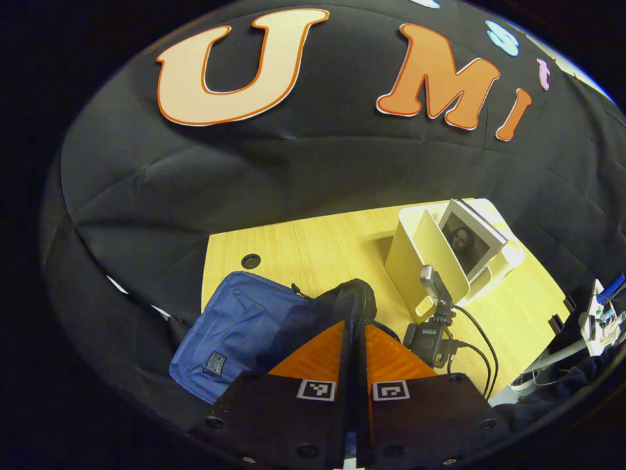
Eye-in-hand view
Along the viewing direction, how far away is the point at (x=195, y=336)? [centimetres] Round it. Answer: 31 cm.
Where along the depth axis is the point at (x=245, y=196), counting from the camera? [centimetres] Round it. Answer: 55 cm.
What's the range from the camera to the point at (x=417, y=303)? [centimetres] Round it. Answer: 42 cm.
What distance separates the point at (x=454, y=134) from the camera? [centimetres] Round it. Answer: 45 cm.
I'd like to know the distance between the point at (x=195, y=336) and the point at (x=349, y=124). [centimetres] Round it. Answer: 59 cm.
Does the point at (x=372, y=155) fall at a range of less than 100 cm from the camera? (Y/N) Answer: Y.
